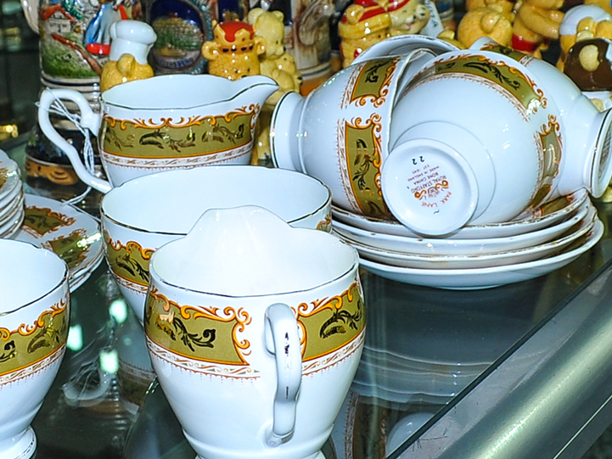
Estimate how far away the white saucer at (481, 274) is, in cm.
84.6
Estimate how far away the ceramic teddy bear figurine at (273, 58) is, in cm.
109.8
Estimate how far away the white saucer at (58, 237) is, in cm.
95.4
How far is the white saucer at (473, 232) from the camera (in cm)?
85.7
